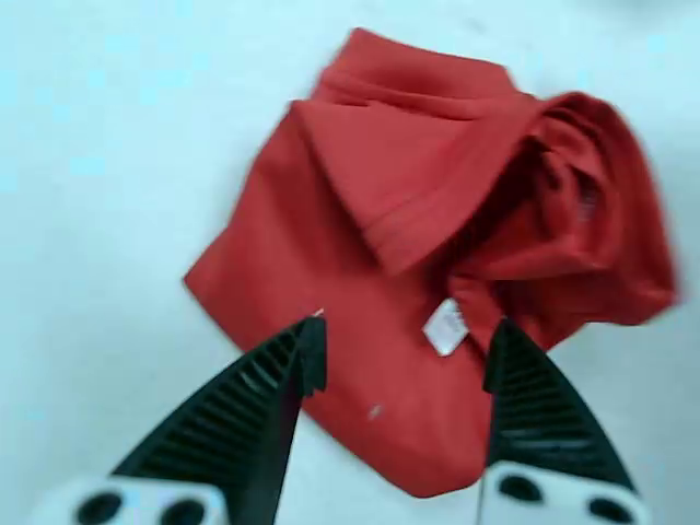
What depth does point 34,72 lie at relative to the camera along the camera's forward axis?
227 millimetres

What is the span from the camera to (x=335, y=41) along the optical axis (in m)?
0.207

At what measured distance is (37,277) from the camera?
9.59 inches

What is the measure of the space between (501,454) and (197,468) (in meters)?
0.051

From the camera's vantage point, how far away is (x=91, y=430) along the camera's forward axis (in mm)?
252

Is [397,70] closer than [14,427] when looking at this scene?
Yes

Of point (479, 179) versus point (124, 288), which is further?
point (124, 288)

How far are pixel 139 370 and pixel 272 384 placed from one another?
16.7 centimetres

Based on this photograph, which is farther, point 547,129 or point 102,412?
point 102,412

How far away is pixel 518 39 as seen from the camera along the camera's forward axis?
198 mm

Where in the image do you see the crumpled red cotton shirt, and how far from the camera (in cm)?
(372, 209), 20.1 cm

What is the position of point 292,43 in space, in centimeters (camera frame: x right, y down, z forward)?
(-2.4, -9.3, 20.9)

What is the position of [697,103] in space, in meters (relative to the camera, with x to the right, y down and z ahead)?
(0.135, -0.062, 0.192)

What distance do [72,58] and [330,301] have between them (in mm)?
160

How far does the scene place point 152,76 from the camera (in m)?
0.219

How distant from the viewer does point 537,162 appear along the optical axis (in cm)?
19.0

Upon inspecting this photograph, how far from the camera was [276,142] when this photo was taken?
21.4 cm

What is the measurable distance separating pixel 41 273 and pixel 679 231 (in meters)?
0.288
